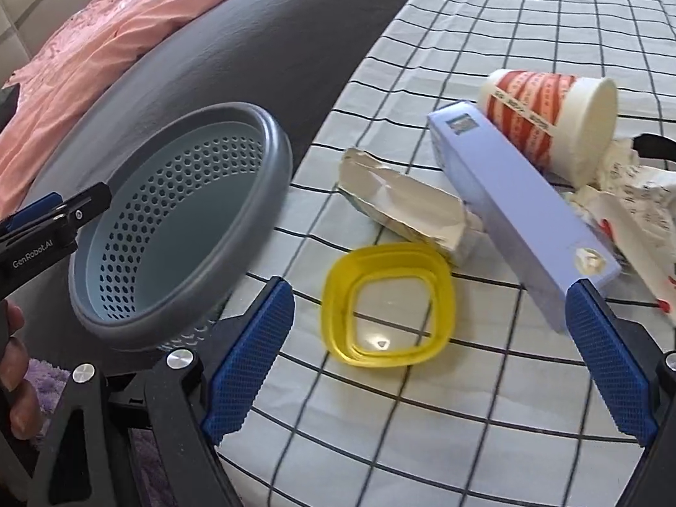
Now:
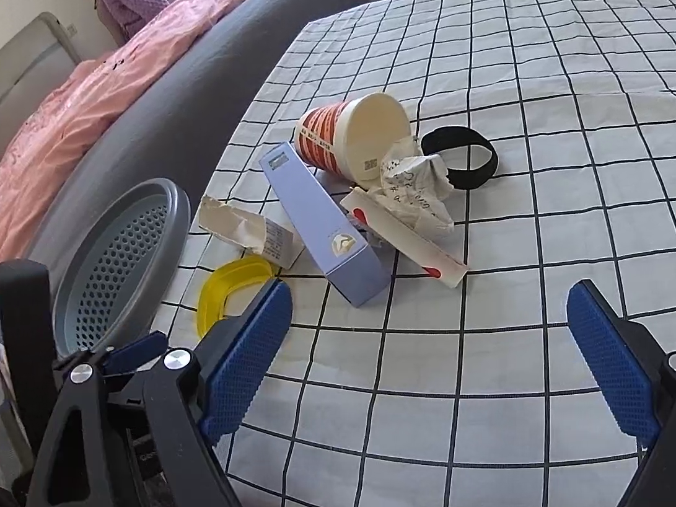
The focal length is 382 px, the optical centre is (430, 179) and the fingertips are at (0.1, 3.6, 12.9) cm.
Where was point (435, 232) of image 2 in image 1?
[668, 260]
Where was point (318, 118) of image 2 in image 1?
[527, 84]
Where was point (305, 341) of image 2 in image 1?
[487, 367]
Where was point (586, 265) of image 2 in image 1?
out of view
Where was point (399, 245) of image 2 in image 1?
[640, 270]
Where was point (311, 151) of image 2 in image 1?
[508, 122]
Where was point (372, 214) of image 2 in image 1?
[618, 229]
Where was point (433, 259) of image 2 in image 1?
[663, 289]
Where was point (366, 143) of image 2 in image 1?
[593, 134]
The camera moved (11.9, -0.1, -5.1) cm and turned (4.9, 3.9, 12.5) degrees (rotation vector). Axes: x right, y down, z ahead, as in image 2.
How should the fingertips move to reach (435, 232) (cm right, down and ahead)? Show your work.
In image 1: (668, 260)
Lens distortion: too large to triangulate
Depth ≈ 22.9 cm
Right of the camera = (x - centre x) * depth / focal length = (435 - 430) * 22.9 / 382 = 0.3 cm
Down from the camera = (y - centre y) * depth / focal length = (232 - 179) * 22.9 / 382 = 3.2 cm
Offset = (right, down, depth) - fingertips = (0.3, 3.2, 22.9) - (0.1, 3.6, 12.9) = (0.2, -0.4, 10.0) cm
Between the fingers? no
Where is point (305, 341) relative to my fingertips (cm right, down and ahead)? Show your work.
In image 1: (487, 367)
Lens distortion: too large to triangulate
Depth ≈ 22.0 cm
Right of the camera ≈ -8.0 cm
Down from the camera ≈ 10.4 cm
Offset = (right, down, depth) - fingertips = (-8.0, 10.4, 22.0) - (0.1, 3.6, 12.9) = (-8.1, 6.8, 9.1) cm
Between the fingers? no
